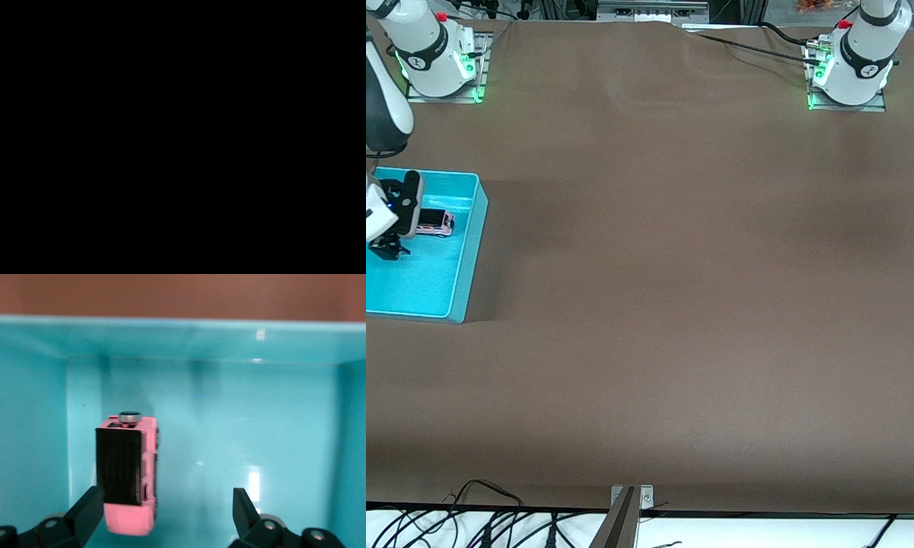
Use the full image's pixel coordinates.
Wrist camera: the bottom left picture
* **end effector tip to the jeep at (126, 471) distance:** 1.4 inches.
